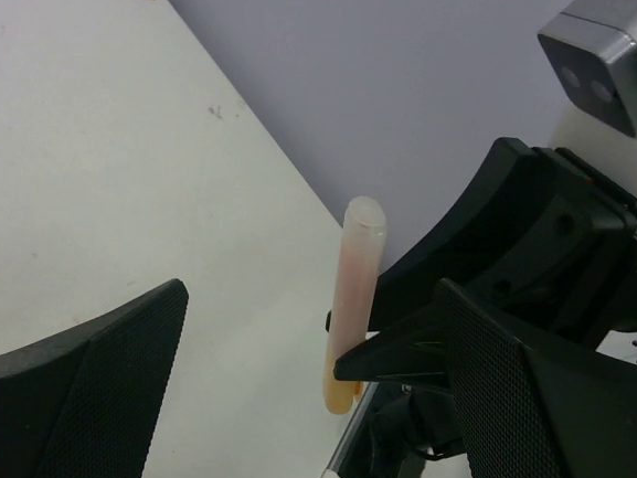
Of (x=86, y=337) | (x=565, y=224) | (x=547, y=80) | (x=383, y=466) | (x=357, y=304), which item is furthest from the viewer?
(x=547, y=80)

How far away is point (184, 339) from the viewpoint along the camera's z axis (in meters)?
0.415

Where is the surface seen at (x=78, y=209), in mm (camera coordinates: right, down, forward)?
(-227, -28, 410)

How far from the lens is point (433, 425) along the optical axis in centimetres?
43.8

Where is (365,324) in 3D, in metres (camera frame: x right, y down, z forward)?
(0.021, 0.037, 0.185)

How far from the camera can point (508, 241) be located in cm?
19.4

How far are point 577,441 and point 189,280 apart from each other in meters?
0.428

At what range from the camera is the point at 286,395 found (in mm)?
463

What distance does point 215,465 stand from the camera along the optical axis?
0.369 metres

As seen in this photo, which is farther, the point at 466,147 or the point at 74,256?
the point at 466,147

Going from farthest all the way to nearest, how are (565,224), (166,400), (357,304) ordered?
(166,400) → (357,304) → (565,224)

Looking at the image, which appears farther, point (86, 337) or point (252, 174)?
point (252, 174)

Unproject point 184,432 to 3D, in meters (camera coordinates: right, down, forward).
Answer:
(-0.114, 0.165, 0.367)

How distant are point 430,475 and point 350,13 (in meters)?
0.675

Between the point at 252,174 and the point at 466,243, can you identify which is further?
the point at 252,174

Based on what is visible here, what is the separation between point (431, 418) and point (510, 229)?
1.039ft

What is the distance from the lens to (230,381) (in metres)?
0.425

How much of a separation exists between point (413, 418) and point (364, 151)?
429 millimetres

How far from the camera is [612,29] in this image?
130mm

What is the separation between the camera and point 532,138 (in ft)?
2.017

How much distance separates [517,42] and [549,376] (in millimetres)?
636

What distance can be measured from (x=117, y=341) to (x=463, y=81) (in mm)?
642

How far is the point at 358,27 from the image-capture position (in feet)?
2.189
